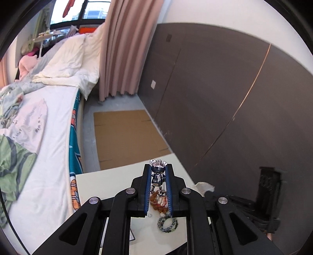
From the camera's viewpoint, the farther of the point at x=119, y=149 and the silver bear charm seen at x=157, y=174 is the point at x=119, y=149.
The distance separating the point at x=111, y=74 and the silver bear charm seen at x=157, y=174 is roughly 1602 mm.
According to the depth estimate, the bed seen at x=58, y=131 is 454 mm from the camera.
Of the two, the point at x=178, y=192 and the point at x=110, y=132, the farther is the point at x=110, y=132.
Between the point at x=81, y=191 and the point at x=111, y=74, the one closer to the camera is the point at x=81, y=191.
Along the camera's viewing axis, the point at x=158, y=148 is 1199 mm out.
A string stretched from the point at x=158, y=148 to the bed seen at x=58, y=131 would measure 913 mm.
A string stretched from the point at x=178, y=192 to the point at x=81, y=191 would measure 400 mm.
